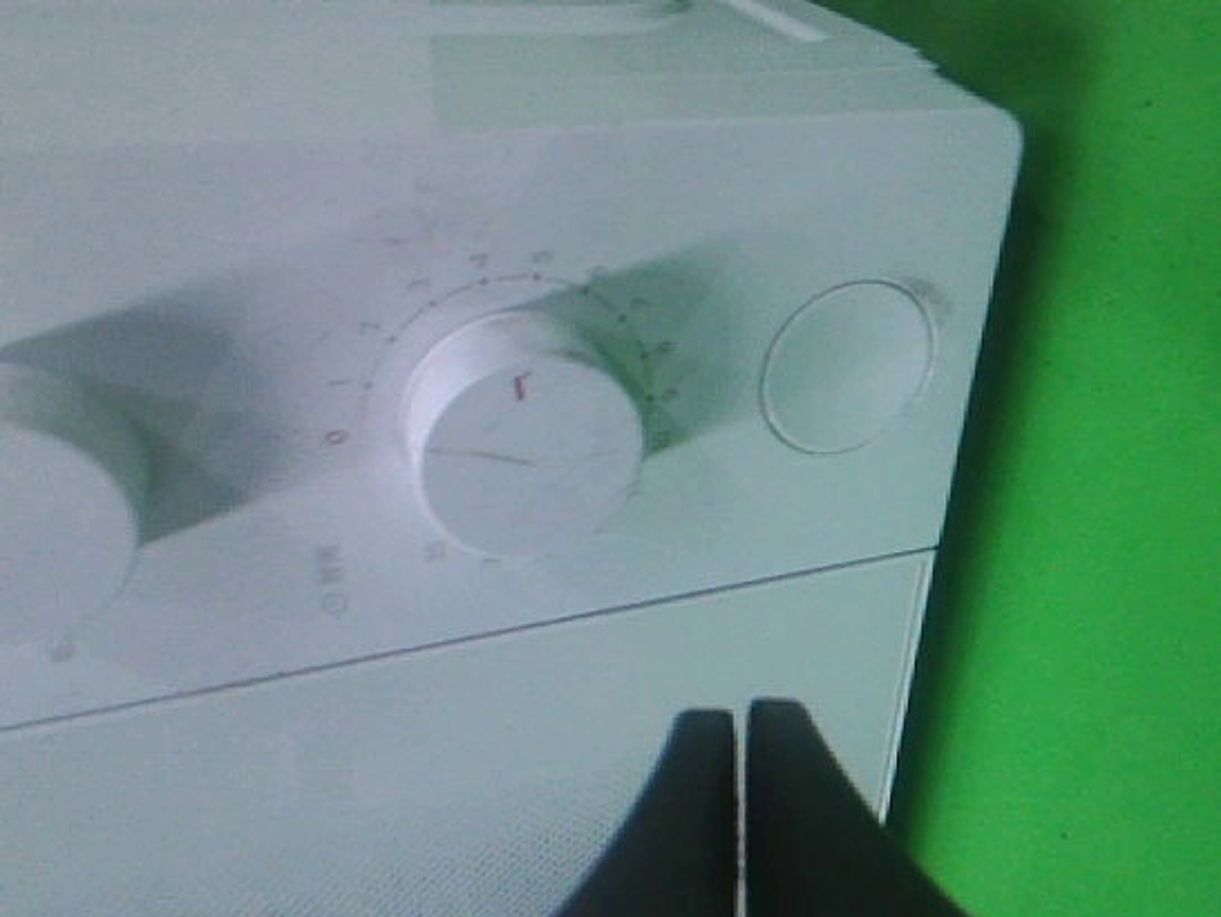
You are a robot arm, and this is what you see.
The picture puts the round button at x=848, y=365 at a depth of 8.0 in.
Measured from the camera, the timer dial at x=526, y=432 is 6.8 in away.
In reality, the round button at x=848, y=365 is 1.4 in wide.
